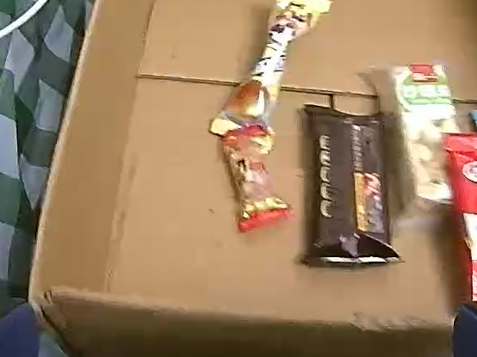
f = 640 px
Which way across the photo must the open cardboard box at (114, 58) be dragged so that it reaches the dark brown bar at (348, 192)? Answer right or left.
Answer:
Right.
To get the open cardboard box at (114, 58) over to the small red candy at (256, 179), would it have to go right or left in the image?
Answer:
Right.
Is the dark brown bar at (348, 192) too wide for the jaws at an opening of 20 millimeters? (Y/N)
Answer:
Y.
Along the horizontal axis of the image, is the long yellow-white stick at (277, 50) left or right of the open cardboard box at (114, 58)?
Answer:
Right.
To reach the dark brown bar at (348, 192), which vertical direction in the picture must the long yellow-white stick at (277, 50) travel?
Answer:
Down.
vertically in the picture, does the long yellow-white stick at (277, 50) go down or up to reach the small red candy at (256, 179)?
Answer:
Down.
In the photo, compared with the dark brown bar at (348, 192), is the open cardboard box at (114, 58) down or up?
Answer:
Up.
